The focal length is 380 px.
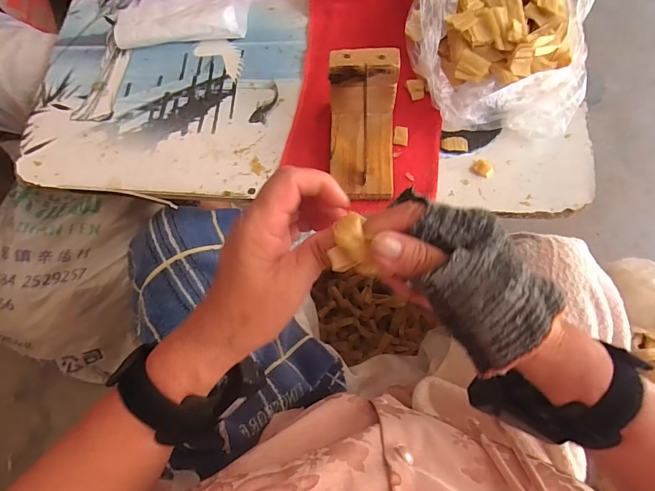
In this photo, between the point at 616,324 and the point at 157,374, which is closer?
the point at 157,374

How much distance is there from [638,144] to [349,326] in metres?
0.743

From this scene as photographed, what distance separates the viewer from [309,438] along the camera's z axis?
269mm

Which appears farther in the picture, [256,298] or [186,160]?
[186,160]

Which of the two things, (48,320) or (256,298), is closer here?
(256,298)

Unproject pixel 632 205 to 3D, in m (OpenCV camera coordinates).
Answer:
(0.650, -0.086, 0.817)

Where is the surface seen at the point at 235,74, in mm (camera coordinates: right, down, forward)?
(-103, -192, 429)

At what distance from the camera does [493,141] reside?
1.249 feet

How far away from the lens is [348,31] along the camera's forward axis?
1.409ft

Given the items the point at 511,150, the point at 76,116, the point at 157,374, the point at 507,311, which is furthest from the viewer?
the point at 76,116

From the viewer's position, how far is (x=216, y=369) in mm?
235

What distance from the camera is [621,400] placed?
22.0cm

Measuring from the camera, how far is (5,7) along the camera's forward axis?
655 mm

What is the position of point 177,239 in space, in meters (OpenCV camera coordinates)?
(-0.159, -0.006, 0.407)

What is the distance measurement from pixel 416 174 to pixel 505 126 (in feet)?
0.329

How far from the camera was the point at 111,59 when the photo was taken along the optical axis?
0.450 meters

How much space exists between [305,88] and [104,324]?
0.618 meters

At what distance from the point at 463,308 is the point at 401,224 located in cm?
5.6

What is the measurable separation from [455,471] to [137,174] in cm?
38.5

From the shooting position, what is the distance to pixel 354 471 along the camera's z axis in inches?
8.23

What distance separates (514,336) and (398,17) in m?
0.374

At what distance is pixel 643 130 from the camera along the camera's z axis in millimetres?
844

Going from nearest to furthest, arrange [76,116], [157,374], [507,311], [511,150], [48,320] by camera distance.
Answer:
[507,311] → [157,374] → [511,150] → [76,116] → [48,320]
